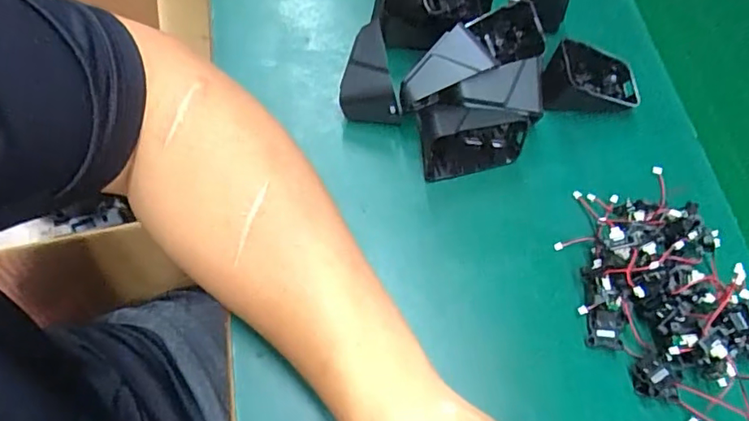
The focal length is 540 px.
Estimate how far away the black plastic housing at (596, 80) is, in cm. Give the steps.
Edge pixels: (541, 83), (636, 83)
True size ≈ 7.0 cm
Apparent size = 636 - 541 = 95 px
Distance = focal length · true size / apparent size = 540 · 7.0 / 95 = 39.8 cm
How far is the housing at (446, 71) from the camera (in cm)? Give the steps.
Edge pixels: (400, 104), (491, 56)
True size ≈ 6.9 cm
Apparent size = √((491 - 400)² + (104 - 56)²) = 103 px
Distance = focal length · true size / apparent size = 540 · 6.9 / 103 = 36.2 cm
